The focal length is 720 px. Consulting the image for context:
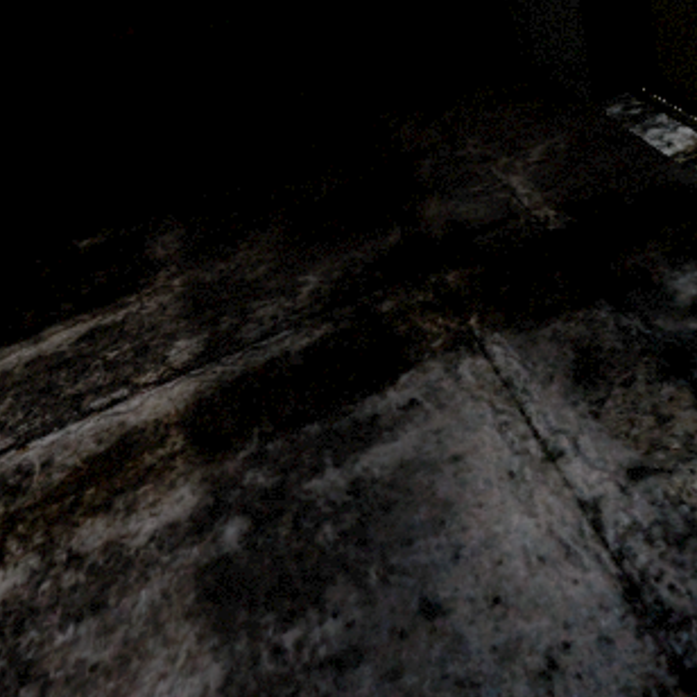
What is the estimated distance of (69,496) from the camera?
3.28m

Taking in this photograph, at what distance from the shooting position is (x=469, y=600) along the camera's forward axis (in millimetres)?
2269

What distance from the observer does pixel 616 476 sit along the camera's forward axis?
238 centimetres

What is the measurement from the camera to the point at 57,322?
175 inches

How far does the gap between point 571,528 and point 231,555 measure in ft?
4.00

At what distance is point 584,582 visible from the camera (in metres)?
2.17

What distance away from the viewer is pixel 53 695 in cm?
258

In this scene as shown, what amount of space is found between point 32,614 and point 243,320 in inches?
62.5

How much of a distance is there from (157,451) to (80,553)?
19.6 inches

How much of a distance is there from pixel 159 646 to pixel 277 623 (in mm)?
419

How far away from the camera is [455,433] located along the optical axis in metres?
2.77

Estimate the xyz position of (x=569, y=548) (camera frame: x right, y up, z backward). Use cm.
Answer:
(71, -63, -227)

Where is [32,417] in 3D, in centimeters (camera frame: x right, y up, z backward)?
(-153, -32, -381)

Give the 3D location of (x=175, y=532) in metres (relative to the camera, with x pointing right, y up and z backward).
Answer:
(-0.64, -0.69, -2.91)

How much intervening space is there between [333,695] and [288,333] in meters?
1.78

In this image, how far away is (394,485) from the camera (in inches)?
106

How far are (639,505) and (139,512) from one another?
76.0 inches

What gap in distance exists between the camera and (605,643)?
2.03 meters
